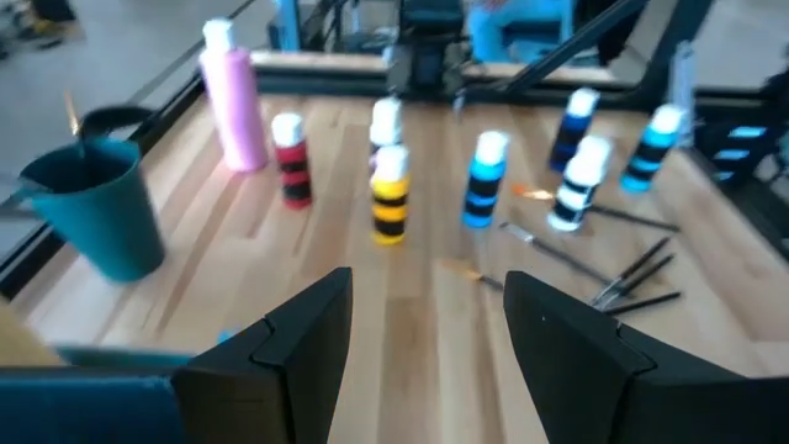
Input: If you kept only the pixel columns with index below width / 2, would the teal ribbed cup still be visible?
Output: Yes.
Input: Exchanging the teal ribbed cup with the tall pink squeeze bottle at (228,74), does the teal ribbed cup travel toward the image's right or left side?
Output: Right.
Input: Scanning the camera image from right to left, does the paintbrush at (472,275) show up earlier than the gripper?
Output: Yes.
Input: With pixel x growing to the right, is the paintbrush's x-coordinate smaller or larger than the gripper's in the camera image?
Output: Larger.
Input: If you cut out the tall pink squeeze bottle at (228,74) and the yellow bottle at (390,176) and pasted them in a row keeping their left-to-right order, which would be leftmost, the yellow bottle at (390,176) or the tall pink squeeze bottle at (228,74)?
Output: The tall pink squeeze bottle.
